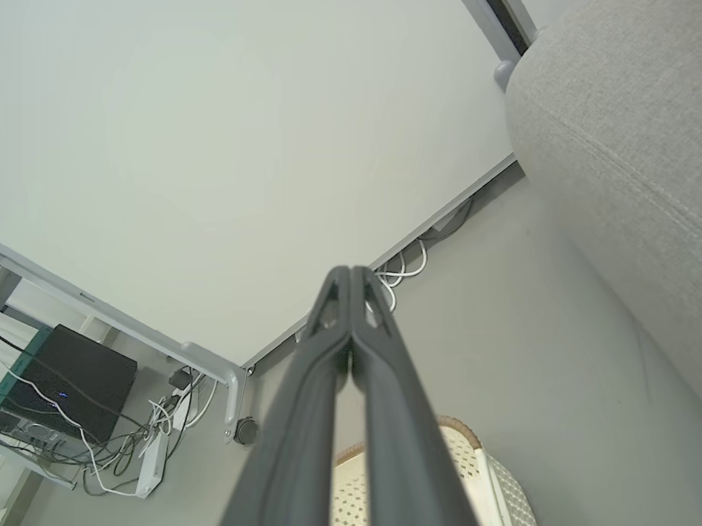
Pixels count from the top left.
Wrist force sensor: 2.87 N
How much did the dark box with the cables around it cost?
Can't tell from the photo.
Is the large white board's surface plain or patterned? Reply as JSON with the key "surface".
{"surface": "plain"}
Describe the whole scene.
A grey gripper points into a room with a grey floor, where a large white board on a wheeled frame fills much of the view. A grey fabric-covered piece of furniture is on the right, and a cream container with holes in its sides sits at the bottom. On the left, a dark box and a power strip lie among tangled cables.
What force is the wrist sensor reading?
2.87 N
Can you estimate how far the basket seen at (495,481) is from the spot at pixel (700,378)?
20.7 centimeters
